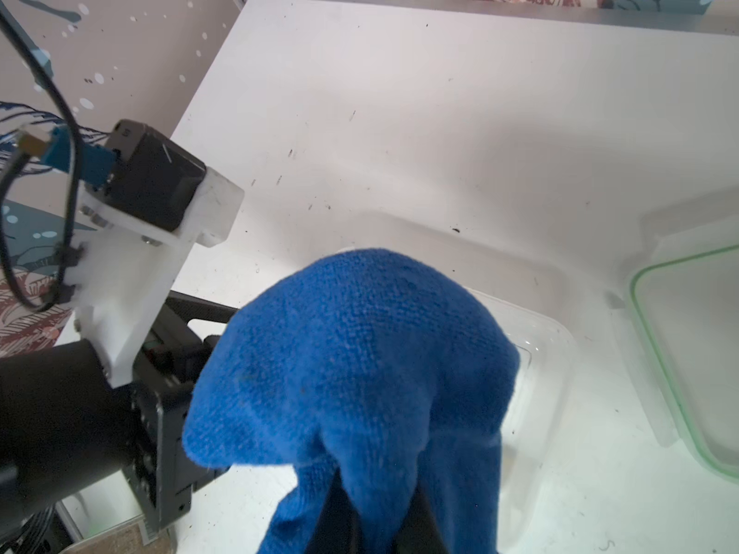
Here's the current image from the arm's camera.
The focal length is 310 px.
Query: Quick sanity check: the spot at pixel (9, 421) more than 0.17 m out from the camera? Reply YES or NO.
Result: NO
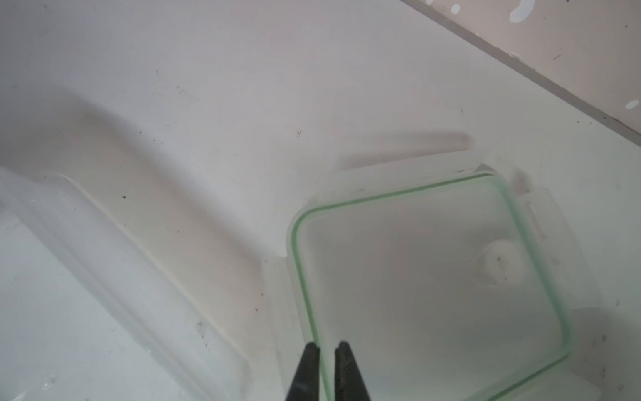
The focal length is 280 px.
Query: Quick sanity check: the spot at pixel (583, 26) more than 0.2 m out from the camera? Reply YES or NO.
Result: YES
